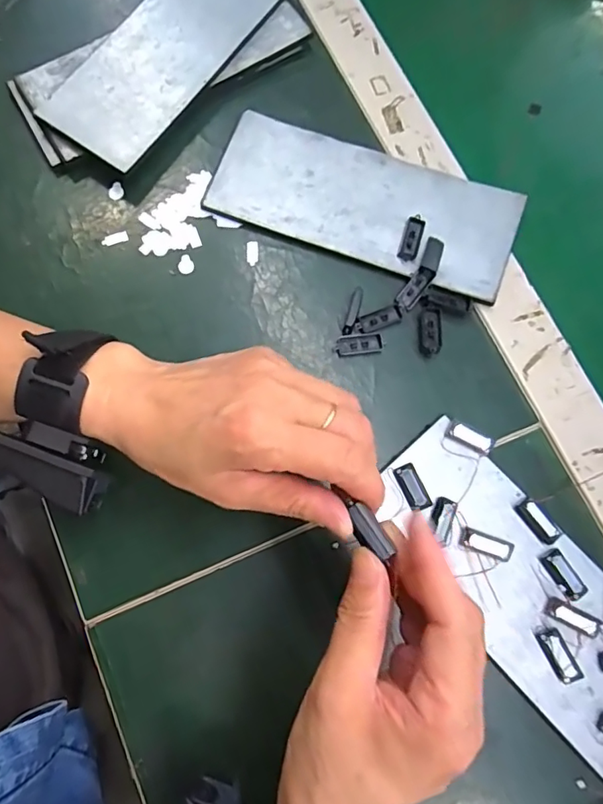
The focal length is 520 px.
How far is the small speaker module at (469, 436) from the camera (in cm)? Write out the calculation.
Edges: (448, 427), (491, 450)
True size: about 2.9 cm
Size in pixels = sqrt((491 - 448)^2 + (450 - 427)^2) = 49 px
Depth = focal length * true size / size in pixels = 520 * 2.9 / 49 = 30.8 cm
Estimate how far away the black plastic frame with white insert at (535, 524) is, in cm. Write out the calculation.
Edges: (521, 501), (555, 541)
True size: about 3.0 cm
Size in pixels = sqrt((555 - 521)^2 + (541 - 501)^2) = 52 px
Depth = focal length * true size / size in pixels = 520 * 3.0 / 52 = 30.0 cm
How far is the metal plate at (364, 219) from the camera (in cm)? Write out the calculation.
Edges: (222, 155), (511, 250)
True size: about 20.6 cm
Size in pixels = sqrt((511 - 222)^2 + (250 - 155)^2) = 304 px
Depth = focal length * true size / size in pixels = 520 * 20.6 / 304 = 35.2 cm
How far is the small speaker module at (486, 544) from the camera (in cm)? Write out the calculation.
Edges: (460, 535), (512, 554)
True size: about 3.2 cm
Size in pixels = sqrt((512 - 460)^2 + (554 - 535)^2) = 55 px
Depth = focal length * true size / size in pixels = 520 * 3.2 / 55 = 30.3 cm
